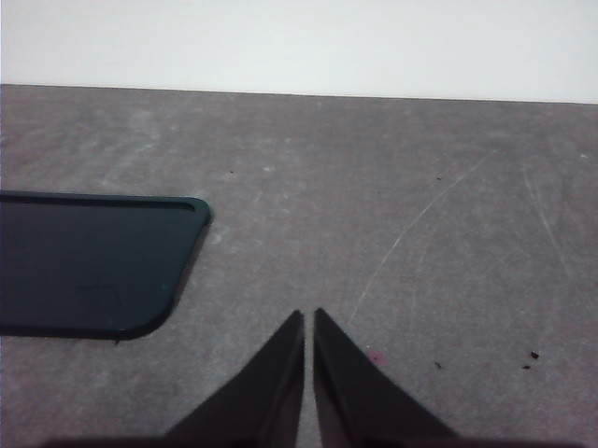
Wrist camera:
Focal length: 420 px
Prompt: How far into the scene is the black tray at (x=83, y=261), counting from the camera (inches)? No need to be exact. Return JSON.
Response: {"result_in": 13}

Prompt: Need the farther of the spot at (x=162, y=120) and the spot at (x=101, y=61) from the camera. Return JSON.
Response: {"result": "spot at (x=101, y=61)"}

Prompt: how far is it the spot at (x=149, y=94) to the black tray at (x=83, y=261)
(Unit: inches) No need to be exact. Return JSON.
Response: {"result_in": 17}

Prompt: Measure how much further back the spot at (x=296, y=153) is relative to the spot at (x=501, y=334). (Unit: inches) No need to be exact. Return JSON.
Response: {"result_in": 9}

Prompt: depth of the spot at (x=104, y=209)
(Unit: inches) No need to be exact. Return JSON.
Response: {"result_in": 15}

